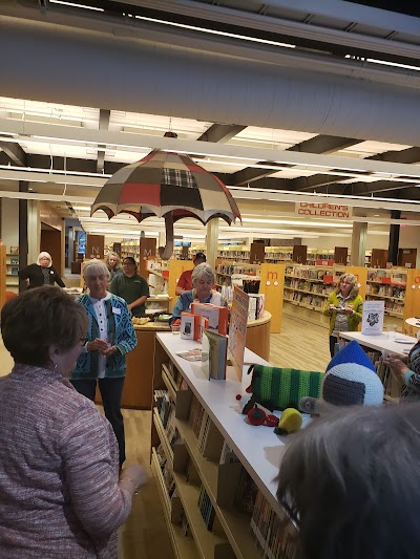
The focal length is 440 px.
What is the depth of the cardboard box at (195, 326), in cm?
344.3
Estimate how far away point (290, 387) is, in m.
1.928
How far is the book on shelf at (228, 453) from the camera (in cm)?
182.9
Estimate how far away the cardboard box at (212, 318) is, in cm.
323.5
